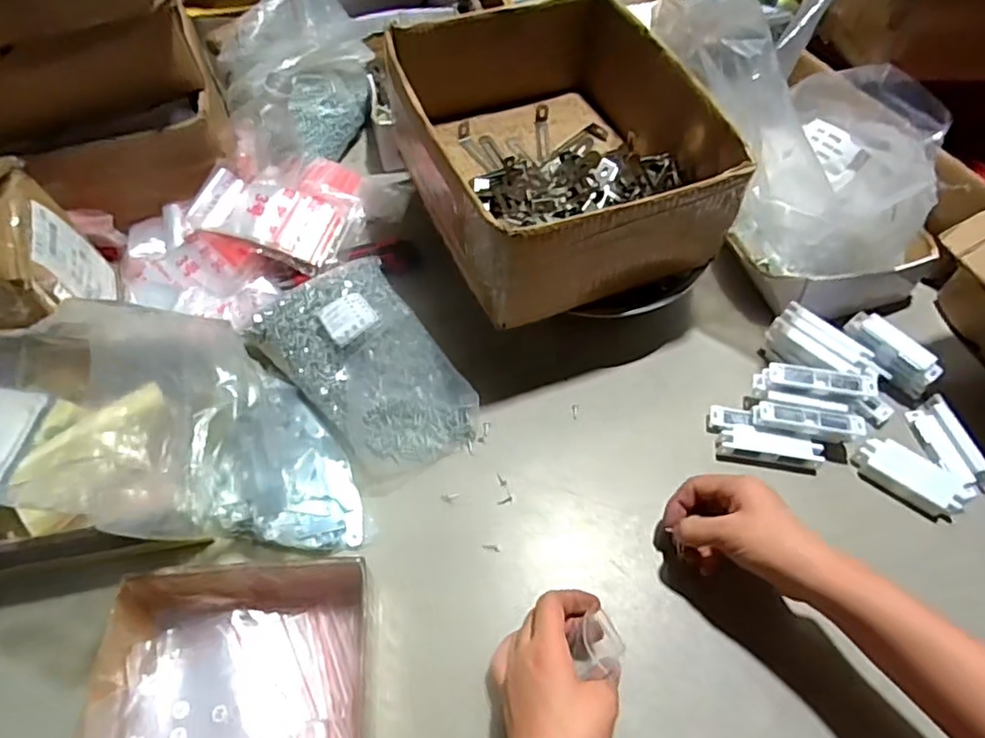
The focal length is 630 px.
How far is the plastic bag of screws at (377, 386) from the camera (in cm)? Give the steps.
Edges: (299, 284), (433, 464)
Physical span ≈ 21.3 cm
Span in the image = √((433 - 299)² + (464 - 284)²) = 224 px
Depth = focal length · physical span / span in the image = 630 · 21.3 / 224 = 59.9 cm
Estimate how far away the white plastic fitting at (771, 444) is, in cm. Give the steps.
Edges: (716, 442), (825, 458)
Physical span ≈ 10.3 cm
Span in the image = √((825 - 716)² + (458 - 442)²) = 110 px
Depth = focal length · physical span / span in the image = 630 · 10.3 / 110 = 59.0 cm
